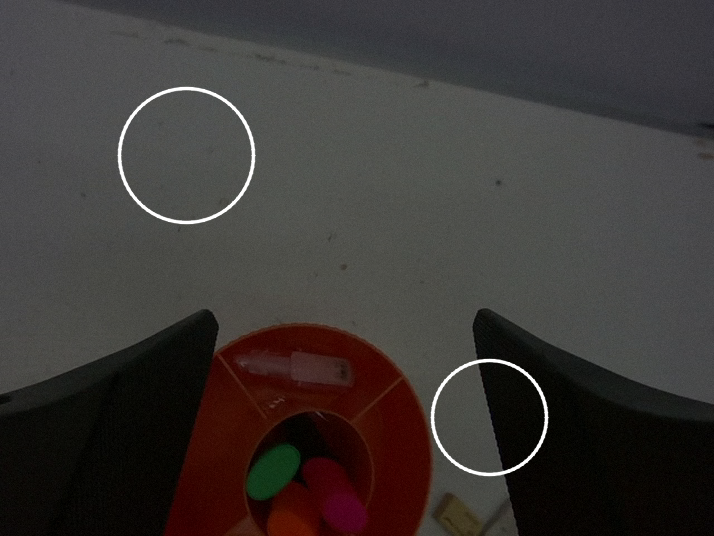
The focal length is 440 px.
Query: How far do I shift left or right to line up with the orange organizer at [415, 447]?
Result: That's 38 millimeters right.
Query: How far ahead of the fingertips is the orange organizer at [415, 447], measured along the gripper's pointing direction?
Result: The orange organizer at [415, 447]: 11 millimeters.
